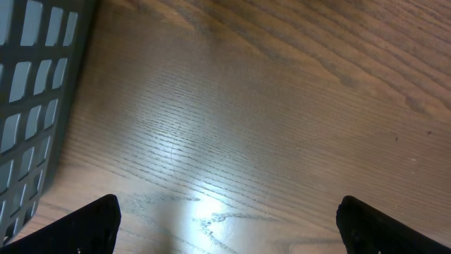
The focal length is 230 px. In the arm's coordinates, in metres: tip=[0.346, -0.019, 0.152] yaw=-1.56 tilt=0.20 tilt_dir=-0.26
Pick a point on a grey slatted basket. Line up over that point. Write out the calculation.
Grey slatted basket: pixel (44, 25)
Going straight down, the gripper lands at: (218, 119)
Offset right in the picture ≈ -0.112 m
Offset up in the picture ≈ 0.081 m
Picture right, in the arm's axes = (cos(yaw), sin(yaw)) = (cos(-1.56), sin(-1.56)) = (0.011, -1.000)
Picture up, in the arm's axes = (-sin(yaw), cos(yaw)) = (1.000, 0.011)
Move = offset right × picture right + offset up × picture up = -0.112 × (0.011, -1.000) + 0.081 × (1.000, 0.011) = (0.080, 0.113) m
Target = tip + move = (0.346, -0.019) + (0.080, 0.113) = (0.426, 0.094) m
Distance to move = √(0.080² + 0.113²) = 0.138 m
Lined up to begin with (within 0.02 m)? 0.138 ≥ 0.02, so no
